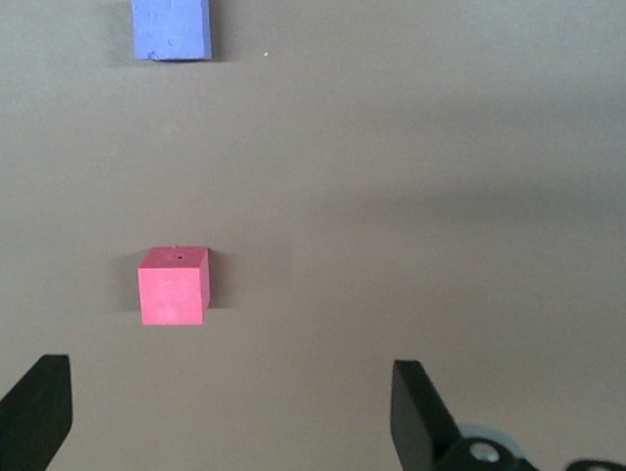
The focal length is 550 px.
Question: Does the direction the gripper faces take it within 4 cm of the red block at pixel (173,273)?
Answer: no

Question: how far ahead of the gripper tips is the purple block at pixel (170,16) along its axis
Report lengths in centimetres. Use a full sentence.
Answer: Measured along the approach axis, the fingertips are short of the purple block at pixel (170,16) by 32.2 cm.

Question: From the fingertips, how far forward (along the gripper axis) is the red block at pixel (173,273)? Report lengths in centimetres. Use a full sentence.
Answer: The fingertips would draw even with the red block at pixel (173,273) after a forward move of 35.1 cm.

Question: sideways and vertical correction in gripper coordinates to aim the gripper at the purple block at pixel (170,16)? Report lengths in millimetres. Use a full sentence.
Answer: In the gripper's frame, pointing the fingers straight at the purple block at pixel (170,16) calls for a shift of 73 mm left and 180 mm up.

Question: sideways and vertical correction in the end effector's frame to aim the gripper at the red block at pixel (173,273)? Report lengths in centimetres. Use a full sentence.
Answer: The sideways and vertical offset from the gripper's axis to the red block at pixel (173,273) is 7.9 cm left and 5.3 cm down.

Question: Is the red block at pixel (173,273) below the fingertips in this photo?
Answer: No.

